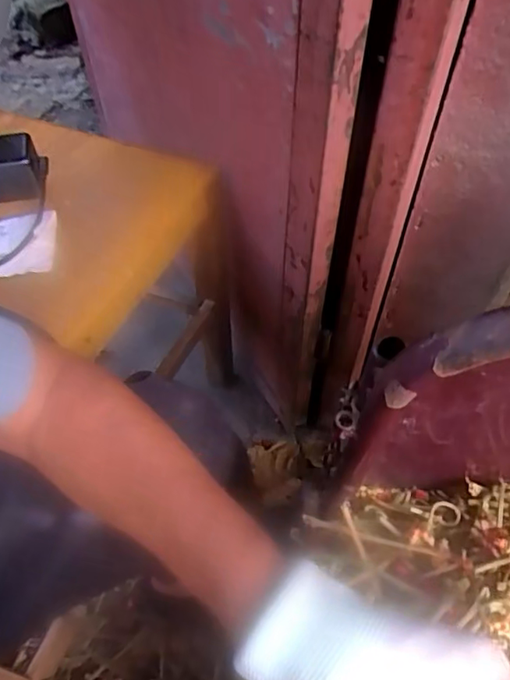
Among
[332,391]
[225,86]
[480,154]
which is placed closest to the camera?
[480,154]

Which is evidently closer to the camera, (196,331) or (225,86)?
(225,86)

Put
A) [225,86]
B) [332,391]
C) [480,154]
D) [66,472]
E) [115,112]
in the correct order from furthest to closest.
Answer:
[115,112] > [332,391] > [225,86] > [480,154] > [66,472]

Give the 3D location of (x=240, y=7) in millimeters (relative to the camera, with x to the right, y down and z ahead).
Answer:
(-12, -287, 518)

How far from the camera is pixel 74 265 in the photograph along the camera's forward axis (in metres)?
0.586

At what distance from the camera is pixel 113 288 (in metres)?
0.568

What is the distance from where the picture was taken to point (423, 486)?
1.246 feet

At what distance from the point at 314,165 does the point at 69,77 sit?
1.326 meters

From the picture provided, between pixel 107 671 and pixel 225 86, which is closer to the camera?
pixel 225 86

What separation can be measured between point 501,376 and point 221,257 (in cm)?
61.2

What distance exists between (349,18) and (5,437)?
1.241 feet

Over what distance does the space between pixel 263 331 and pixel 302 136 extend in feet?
1.154

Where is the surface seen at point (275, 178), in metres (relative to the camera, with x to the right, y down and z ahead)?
(0.022, -0.166, 0.601)

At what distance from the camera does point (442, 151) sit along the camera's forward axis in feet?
1.829

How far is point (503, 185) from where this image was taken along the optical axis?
1.813 ft

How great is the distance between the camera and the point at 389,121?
1.612ft

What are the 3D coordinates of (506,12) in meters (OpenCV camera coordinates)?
(0.194, -0.249, 0.454)

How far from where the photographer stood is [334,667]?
0.639 feet

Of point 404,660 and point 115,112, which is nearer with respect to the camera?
point 404,660

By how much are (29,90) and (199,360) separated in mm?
1232

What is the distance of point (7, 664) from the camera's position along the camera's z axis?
0.692 meters

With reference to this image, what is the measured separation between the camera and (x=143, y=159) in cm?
69.3

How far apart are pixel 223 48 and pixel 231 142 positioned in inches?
3.89
